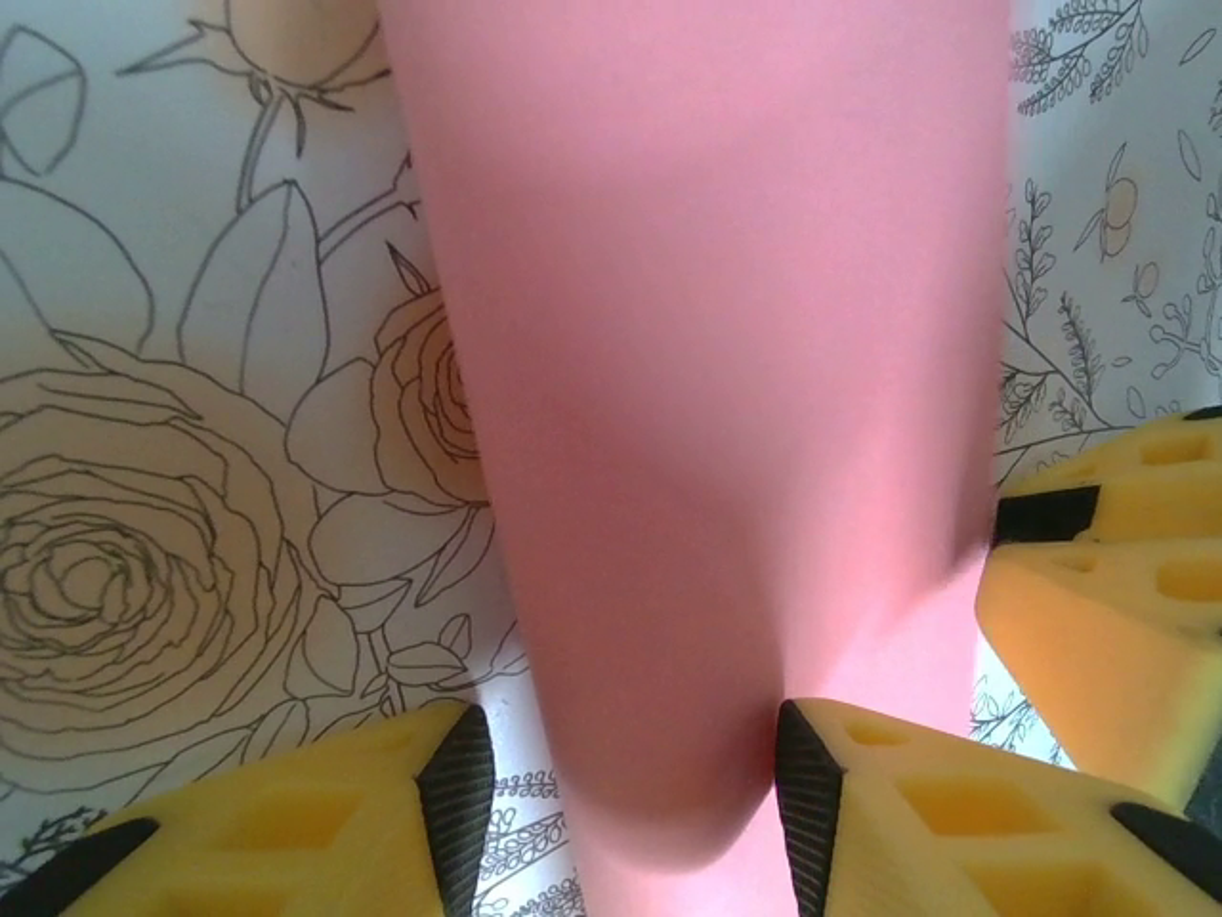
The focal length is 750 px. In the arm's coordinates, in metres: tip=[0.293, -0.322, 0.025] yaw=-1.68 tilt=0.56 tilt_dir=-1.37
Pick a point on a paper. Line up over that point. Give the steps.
Paper: at (239, 447)
Going straight down, the gripper lands at: (604, 704)
Error right in the picture ≈ -0.038 m
Error up in the picture ≈ 0.041 m
Picture right, in the arm's axes = (cos(yaw), sin(yaw)) = (cos(-1.68), sin(-1.68)) = (-0.109, -0.994)
Picture up, in the arm's axes = (-sin(yaw), cos(yaw)) = (0.994, -0.109)
Move = error right × picture right + error up × picture up = -0.038 × (-0.109, -0.994) + 0.041 × (0.994, -0.109) = (0.045, 0.033) m
New position = tip + move = (0.293, -0.322) + (0.045, 0.033) = (0.338, -0.289) m
Distance to move = √(0.045² + 0.033²) = 0.056 m
Lined up already (within 0.02 m)? 0.056 ≥ 0.02, so no
